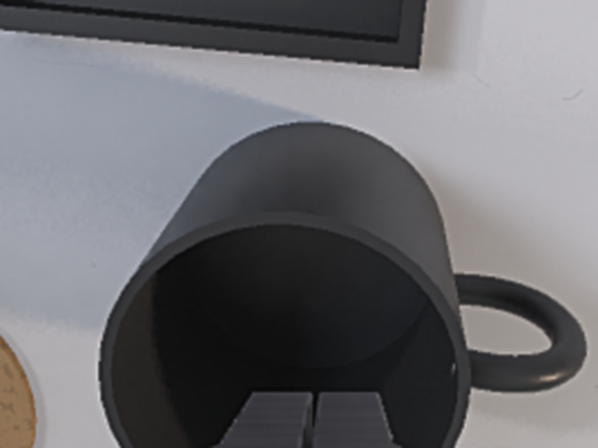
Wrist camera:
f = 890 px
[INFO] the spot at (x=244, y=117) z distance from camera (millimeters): 286
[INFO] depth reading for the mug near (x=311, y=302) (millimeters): 301
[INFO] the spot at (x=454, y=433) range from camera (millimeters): 216
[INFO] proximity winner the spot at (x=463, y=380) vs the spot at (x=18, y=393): spot at (x=463, y=380)
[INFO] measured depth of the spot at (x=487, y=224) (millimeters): 291
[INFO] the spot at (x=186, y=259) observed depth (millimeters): 299
